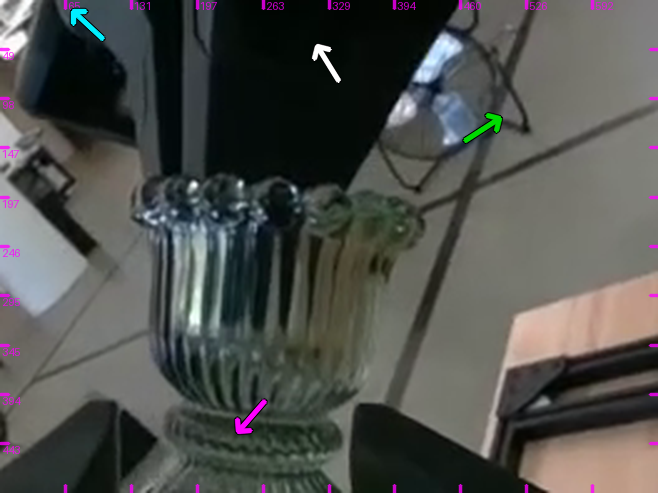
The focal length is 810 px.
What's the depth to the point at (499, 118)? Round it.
roughly 12 ft
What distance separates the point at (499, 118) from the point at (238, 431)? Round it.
roughly 12 ft
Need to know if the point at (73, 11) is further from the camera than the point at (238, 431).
yes
